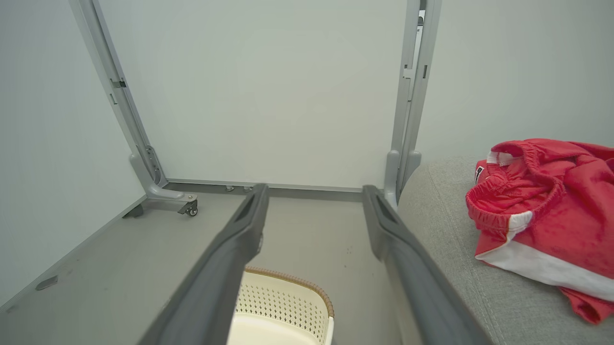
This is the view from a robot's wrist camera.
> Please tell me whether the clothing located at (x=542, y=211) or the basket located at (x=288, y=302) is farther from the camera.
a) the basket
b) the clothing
a
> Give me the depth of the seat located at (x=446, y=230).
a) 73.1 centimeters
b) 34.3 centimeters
b
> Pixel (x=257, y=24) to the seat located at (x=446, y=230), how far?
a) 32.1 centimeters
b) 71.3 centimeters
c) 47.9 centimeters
b
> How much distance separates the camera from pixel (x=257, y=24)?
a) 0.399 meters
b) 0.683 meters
b
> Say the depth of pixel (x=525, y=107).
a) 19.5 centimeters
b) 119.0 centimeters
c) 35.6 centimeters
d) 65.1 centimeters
d
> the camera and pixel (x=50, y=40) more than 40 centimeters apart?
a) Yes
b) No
a
